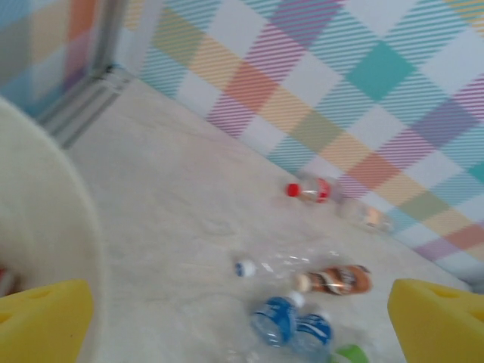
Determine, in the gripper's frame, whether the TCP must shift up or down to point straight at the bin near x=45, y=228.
down

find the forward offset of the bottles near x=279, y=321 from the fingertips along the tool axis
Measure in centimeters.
roughly 24 centimeters

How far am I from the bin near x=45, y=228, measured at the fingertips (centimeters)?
roughly 18 centimeters

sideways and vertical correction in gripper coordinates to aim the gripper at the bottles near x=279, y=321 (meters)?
0.06 meters to the right, 0.31 meters down

